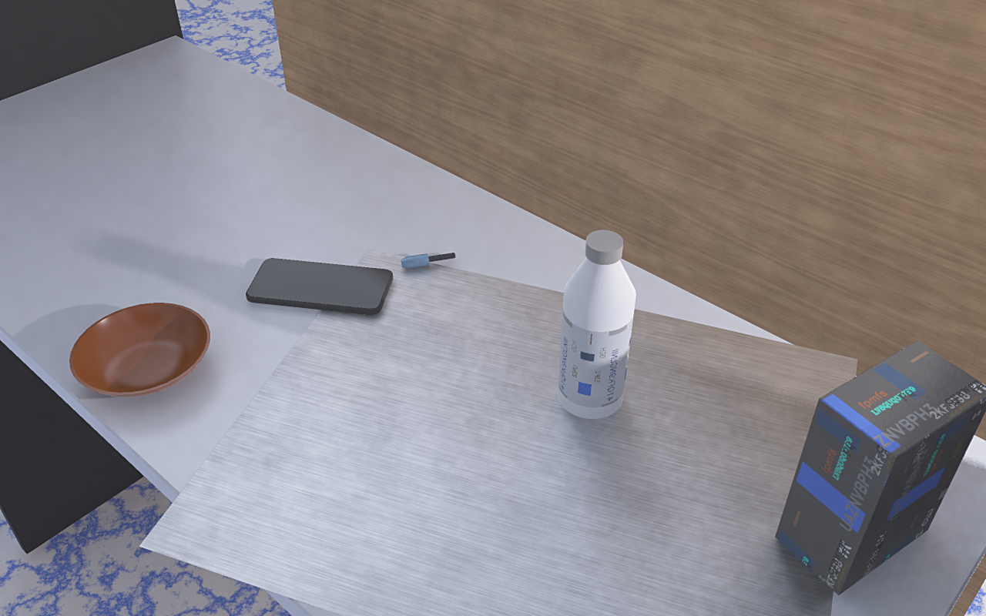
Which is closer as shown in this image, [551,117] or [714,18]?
[714,18]

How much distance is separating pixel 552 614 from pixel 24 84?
108.4 cm

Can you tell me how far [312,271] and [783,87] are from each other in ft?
1.79

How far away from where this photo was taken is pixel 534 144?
4.379 feet

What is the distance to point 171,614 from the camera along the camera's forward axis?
1.61 meters

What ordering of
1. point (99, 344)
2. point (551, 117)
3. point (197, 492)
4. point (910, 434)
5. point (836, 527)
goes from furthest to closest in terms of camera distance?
point (551, 117), point (99, 344), point (197, 492), point (836, 527), point (910, 434)

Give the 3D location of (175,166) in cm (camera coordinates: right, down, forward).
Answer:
(-39.7, -17.6, 117.9)

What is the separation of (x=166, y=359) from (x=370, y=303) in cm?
20.4

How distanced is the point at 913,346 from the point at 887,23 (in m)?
0.38

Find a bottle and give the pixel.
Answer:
(596, 330)

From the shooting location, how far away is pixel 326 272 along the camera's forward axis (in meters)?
1.00

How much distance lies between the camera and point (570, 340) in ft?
2.65

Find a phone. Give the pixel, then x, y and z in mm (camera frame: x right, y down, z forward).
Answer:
(320, 286), at (-180, -23, 985)

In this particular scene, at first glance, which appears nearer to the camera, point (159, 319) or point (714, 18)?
point (159, 319)

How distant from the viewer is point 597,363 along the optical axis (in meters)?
0.81

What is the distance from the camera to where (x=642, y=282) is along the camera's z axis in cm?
100.3

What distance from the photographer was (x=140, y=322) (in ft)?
3.06

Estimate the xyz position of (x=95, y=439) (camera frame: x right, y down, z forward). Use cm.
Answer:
(-71.7, 23.7, 170.7)

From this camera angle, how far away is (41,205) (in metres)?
1.11
